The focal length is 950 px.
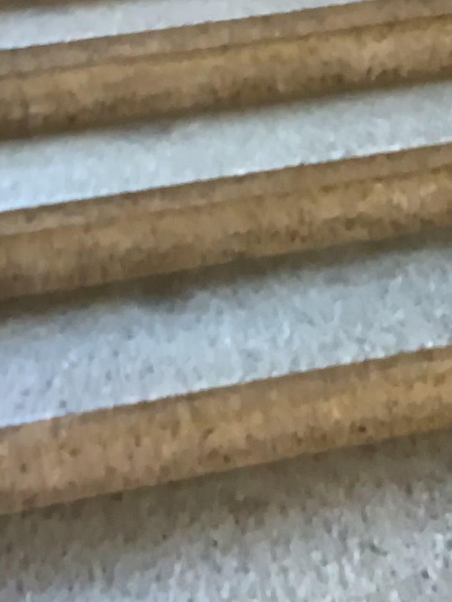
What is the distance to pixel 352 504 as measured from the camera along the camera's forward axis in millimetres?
1266

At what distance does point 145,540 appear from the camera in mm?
1272

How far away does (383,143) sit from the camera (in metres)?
1.47

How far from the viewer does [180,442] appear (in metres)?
1.33

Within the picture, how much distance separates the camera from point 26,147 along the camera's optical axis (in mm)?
1674

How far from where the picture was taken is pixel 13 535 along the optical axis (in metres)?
1.33

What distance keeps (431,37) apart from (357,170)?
38cm

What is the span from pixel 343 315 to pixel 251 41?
0.58 metres

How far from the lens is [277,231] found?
1.53 metres

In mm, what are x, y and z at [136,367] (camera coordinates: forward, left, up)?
(1311, 120, -89)

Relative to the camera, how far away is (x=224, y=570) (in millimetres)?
1197

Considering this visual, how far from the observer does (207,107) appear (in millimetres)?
1719

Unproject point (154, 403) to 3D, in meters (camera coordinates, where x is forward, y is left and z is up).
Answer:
(1.28, 0.09, -0.13)

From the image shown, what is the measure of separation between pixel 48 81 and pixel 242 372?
2.31 ft

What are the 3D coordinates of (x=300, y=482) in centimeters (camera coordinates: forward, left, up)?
(132, -10, -25)
